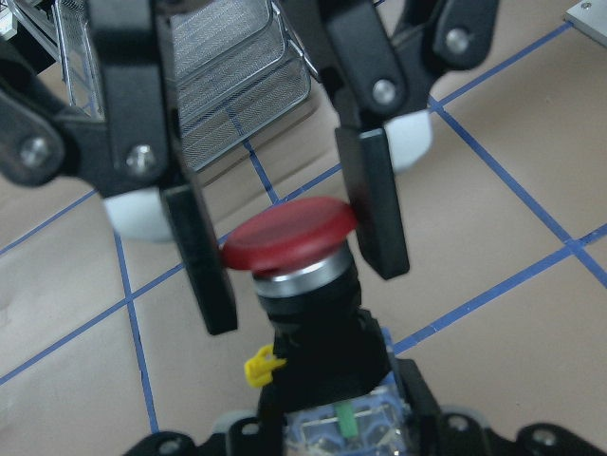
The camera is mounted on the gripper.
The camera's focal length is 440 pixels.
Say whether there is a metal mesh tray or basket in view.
Yes, there is.
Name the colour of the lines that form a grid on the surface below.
The grid lines are blue.
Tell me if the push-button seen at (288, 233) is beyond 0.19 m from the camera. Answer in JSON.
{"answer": false}
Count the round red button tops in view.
There is one round red button top.
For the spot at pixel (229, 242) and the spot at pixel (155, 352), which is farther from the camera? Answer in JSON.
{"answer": "spot at pixel (155, 352)"}
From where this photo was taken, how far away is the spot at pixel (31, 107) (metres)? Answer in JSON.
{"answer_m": 0.089}
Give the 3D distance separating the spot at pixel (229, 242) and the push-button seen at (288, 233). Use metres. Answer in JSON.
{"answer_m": 0.018}
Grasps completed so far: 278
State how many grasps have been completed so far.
278 grasps
